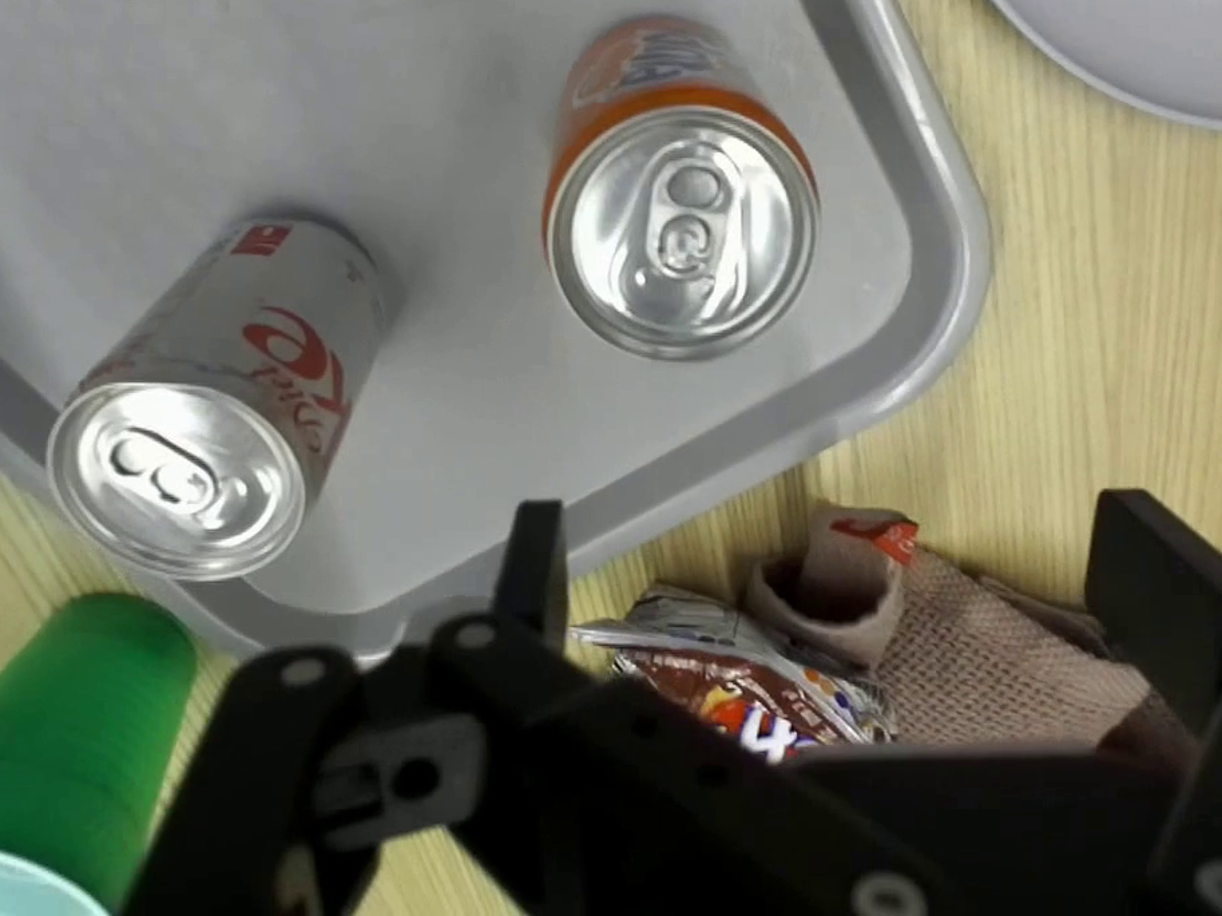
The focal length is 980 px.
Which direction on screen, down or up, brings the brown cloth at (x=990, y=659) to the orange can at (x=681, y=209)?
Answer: Up.
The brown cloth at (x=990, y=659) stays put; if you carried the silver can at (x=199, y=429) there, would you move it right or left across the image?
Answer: Right.
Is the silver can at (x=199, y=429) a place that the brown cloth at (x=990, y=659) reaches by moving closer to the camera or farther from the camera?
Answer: Closer.
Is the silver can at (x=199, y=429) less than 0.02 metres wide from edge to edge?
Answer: No.
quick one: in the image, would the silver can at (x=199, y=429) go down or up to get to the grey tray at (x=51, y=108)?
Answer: Up.
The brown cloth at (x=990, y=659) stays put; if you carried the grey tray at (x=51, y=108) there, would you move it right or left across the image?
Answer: Right.
